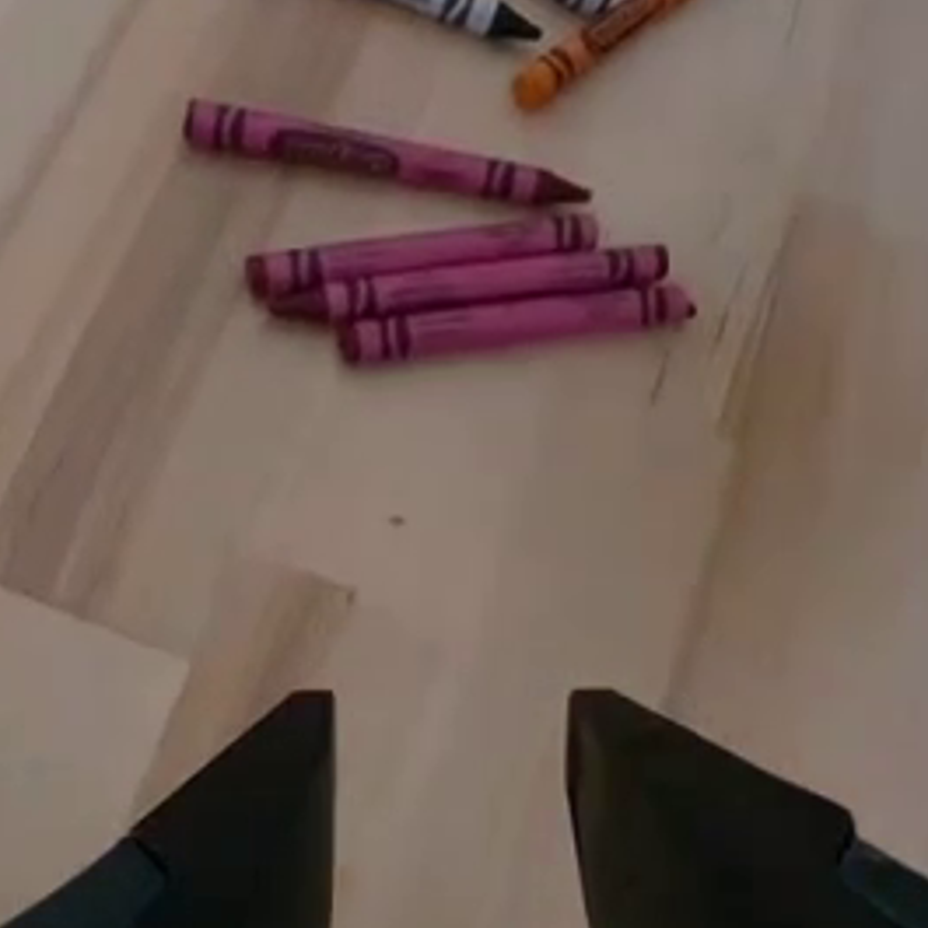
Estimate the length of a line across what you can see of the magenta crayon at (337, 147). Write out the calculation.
Real span: about 9.0 cm
Edge pixels: (188, 122), (585, 190)
Apparent span = sqrt((585 - 188)^2 + (190 - 122)^2) = 403 px
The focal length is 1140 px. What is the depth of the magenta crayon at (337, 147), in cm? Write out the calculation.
Depth = focal length * real span / apparent span = 1140 * 9.0 / 403 = 25.5 cm
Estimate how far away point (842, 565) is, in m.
0.253
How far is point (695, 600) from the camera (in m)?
0.244
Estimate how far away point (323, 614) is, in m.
0.227
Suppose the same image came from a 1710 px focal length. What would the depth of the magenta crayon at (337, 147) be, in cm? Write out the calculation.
Depth = focal length * real span / apparent span = 1710 * 9.0 / 403 = 38.2 cm
